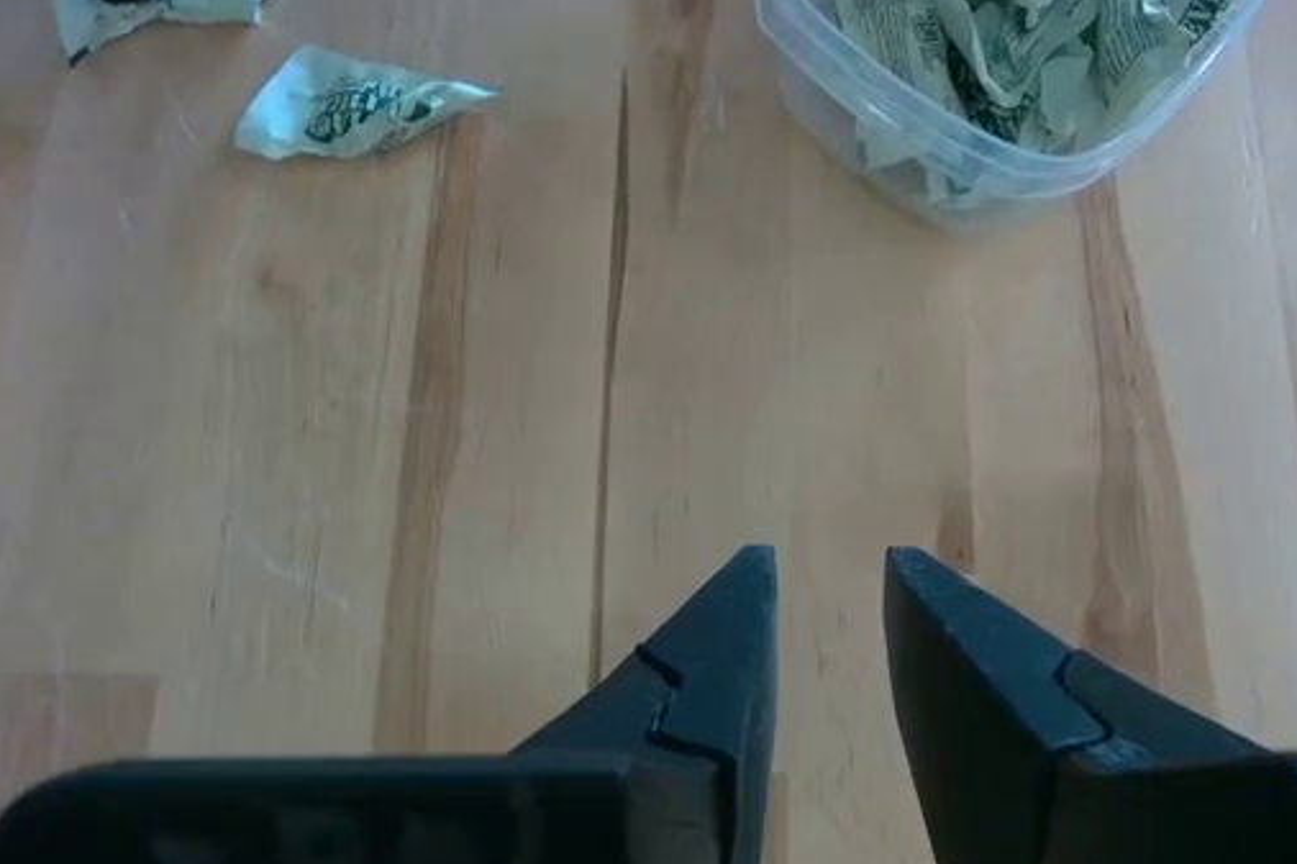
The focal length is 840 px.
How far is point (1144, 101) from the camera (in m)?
0.171
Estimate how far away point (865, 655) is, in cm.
18.7
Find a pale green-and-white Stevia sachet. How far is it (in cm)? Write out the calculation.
Pixel: (339, 108)
Endpoints: (255, 102), (485, 102)
Apparent size = 485 − 255 = 230 px
Real size ≈ 5.2 cm
Distance = focal length × real size / apparent size = 840 × 5.2 / 230 = 19.0 cm
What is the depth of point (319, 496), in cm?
18.1
